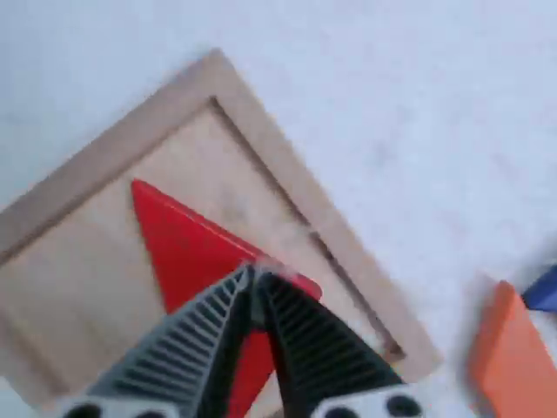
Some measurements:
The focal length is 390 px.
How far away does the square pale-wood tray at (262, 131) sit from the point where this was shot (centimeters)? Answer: About 11.4 centimeters
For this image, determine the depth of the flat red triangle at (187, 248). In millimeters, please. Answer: About 123 millimeters
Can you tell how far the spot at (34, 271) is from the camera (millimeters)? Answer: About 125 millimeters
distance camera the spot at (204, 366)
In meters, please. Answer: About 0.087 meters
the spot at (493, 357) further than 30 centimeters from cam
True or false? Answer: False
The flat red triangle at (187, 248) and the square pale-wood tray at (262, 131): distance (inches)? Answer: About 1.7 inches
